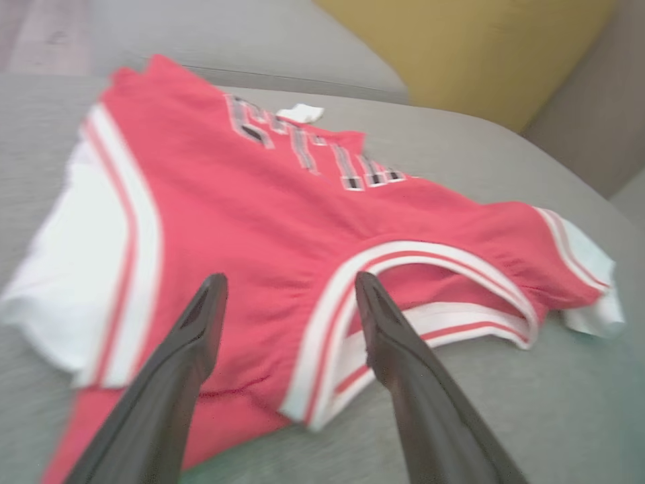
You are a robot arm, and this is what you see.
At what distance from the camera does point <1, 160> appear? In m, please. 0.160 m
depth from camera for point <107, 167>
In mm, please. 159 mm
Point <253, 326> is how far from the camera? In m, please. 0.139 m
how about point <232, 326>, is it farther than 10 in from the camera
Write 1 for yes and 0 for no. 0
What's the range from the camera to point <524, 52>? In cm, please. 65.0 cm
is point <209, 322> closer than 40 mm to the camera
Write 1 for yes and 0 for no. 0
